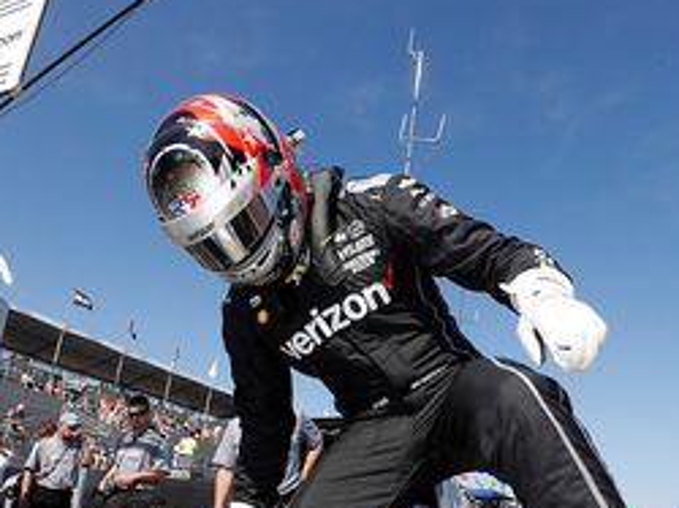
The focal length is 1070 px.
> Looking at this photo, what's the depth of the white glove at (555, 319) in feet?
5.3 ft
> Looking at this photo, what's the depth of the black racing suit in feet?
6.3 ft
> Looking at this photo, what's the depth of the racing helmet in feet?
5.9 ft
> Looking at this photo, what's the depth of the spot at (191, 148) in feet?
5.8 ft
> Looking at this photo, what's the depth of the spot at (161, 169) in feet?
5.9 ft
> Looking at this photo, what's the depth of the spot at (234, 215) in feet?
5.9 ft
